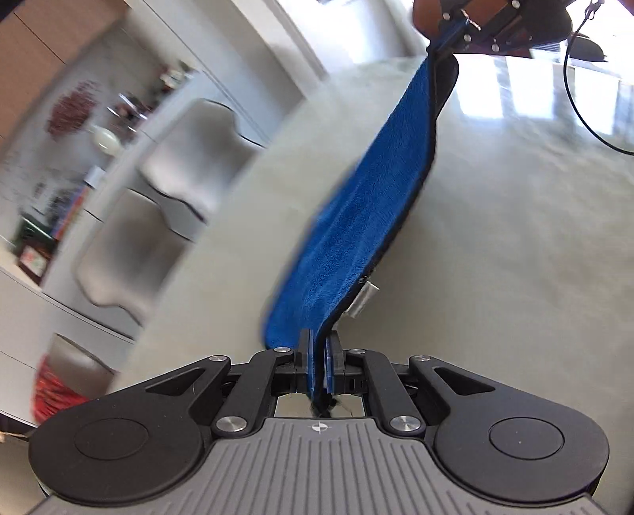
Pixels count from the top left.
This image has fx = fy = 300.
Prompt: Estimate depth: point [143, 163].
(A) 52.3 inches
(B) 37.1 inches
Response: B

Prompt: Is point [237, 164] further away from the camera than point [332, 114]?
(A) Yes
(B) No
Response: A

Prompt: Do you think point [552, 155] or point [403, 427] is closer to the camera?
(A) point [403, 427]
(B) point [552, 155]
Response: A

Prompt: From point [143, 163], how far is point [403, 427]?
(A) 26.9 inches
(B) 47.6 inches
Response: B

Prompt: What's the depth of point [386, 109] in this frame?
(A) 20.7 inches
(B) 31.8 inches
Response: A

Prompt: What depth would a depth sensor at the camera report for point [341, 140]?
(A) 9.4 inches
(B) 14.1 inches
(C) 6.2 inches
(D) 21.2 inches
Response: D

